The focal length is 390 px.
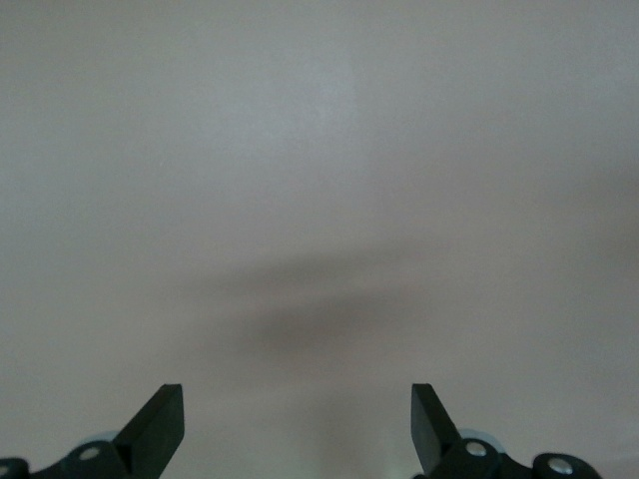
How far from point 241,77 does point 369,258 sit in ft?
0.97

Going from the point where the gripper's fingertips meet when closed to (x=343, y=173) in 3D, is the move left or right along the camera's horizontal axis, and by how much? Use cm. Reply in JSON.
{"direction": "right", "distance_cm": 3.9}

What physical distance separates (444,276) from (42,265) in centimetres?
56.2

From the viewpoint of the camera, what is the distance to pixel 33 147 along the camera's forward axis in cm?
50.0

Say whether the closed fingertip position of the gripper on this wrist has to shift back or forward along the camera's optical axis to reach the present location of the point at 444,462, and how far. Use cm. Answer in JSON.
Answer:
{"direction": "back", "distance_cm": 5.9}

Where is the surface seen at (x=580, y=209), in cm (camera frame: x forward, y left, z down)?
(54.2, -36.5, -4.9)

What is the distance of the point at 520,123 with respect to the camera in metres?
0.51

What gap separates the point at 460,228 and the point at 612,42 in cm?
30.6

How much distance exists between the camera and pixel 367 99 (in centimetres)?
50.2

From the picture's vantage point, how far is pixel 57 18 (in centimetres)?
47.6

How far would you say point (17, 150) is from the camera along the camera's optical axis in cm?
50.0

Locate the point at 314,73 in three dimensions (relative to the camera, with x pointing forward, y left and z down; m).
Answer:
(0.494, 0.011, -0.218)

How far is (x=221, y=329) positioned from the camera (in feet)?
1.83

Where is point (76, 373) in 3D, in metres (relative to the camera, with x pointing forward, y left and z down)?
(0.562, 0.361, 0.191)

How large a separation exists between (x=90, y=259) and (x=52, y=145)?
15.7 cm

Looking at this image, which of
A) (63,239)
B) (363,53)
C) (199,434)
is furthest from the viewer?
(199,434)

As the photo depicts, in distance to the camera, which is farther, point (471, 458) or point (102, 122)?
point (102, 122)

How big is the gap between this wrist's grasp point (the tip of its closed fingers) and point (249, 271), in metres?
0.39

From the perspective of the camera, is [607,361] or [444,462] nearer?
[444,462]

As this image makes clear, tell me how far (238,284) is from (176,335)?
4.70 inches

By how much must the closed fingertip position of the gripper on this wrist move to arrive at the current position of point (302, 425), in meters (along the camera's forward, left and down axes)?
(0.424, 0.021, 0.215)

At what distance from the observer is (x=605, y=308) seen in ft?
1.88

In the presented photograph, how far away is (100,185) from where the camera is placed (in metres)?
0.51

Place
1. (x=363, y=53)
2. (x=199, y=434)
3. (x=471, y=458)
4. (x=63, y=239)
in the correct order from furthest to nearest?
(x=199, y=434)
(x=63, y=239)
(x=363, y=53)
(x=471, y=458)

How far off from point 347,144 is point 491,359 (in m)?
0.38

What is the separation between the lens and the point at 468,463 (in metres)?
0.10

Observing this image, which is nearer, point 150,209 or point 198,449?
point 150,209
